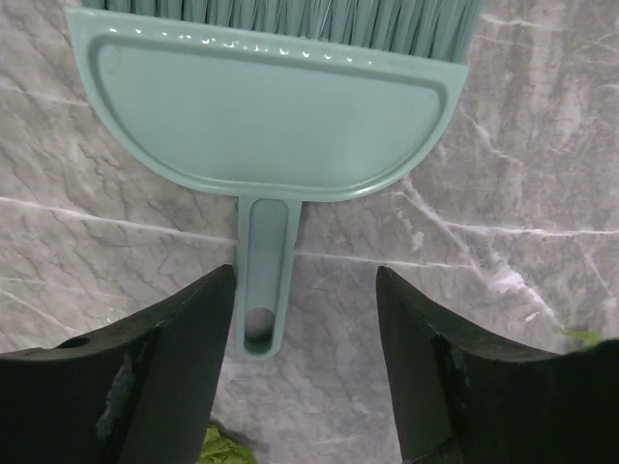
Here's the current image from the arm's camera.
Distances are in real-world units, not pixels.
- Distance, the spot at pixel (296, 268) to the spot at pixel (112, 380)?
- 10.3 cm
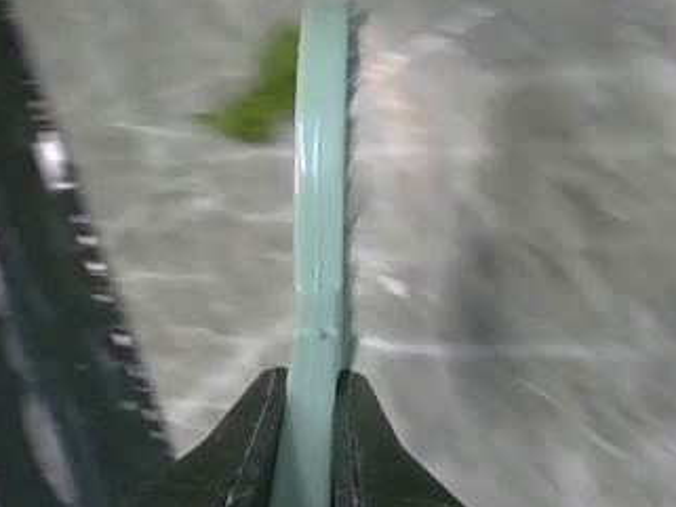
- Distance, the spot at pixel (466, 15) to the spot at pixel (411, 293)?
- 11.2 cm
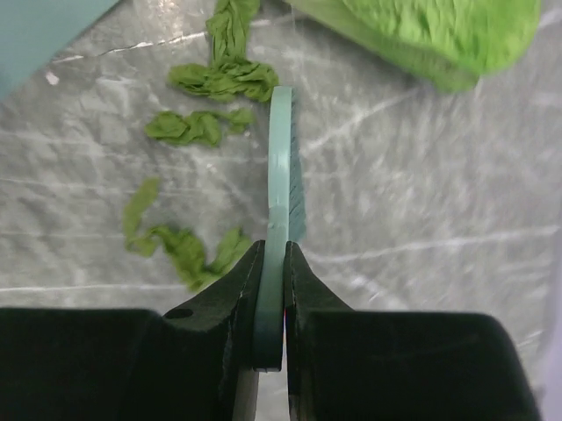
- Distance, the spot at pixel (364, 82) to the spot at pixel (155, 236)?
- 19.7 cm
